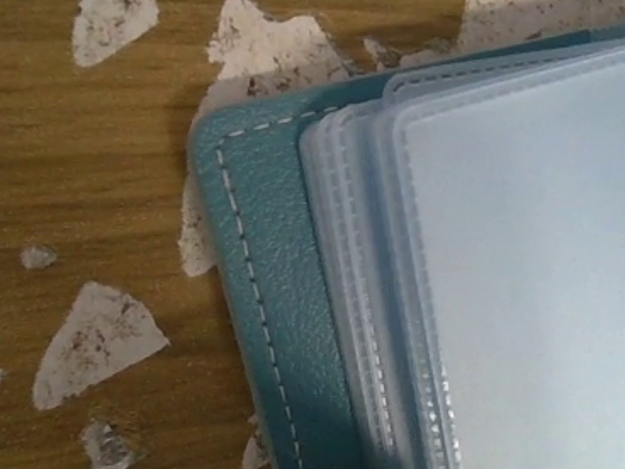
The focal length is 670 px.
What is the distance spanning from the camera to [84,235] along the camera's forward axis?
80mm

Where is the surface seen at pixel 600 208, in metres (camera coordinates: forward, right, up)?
(0.090, 0.039, 0.004)

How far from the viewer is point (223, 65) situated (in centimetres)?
8.2

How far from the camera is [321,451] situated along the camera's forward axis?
8.9cm

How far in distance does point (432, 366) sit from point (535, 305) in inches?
0.66

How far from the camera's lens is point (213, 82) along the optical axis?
3.24 inches

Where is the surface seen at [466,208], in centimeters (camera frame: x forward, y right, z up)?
(8.1, 1.9, 0.3)

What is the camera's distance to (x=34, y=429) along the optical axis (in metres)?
0.081

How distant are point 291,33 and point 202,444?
0.055 metres

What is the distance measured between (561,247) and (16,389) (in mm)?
71

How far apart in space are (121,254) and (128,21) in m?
0.027

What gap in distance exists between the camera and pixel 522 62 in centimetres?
8.5

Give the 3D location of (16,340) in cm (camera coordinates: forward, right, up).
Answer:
(7.9, -3.5, -1.3)

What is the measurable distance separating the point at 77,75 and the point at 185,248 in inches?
0.92

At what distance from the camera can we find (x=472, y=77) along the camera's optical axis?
0.083 m

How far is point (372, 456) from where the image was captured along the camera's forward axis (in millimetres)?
89

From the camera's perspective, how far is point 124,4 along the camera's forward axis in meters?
0.078

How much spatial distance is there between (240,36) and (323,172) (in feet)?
0.064
